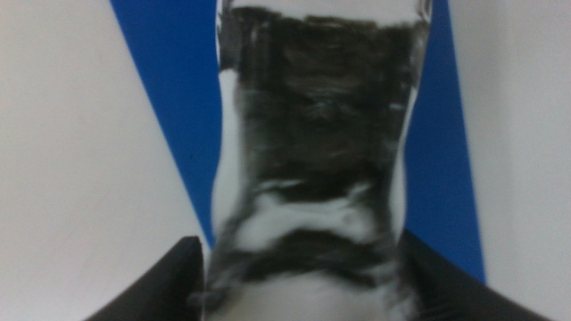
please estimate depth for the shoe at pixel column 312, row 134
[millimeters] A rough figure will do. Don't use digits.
ninety-two millimetres
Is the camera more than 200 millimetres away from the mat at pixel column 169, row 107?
no
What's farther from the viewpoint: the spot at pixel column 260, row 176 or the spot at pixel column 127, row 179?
the spot at pixel column 127, row 179
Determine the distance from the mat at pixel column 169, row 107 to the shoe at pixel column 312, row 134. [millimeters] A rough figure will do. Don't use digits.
sixty-eight millimetres
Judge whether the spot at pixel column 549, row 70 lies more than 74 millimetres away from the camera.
yes
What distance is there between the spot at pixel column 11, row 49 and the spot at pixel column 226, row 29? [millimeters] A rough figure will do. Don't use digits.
seventy-nine millimetres
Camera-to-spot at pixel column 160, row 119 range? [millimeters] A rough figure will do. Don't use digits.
one hundred forty-two millimetres
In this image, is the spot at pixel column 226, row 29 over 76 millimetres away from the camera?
yes
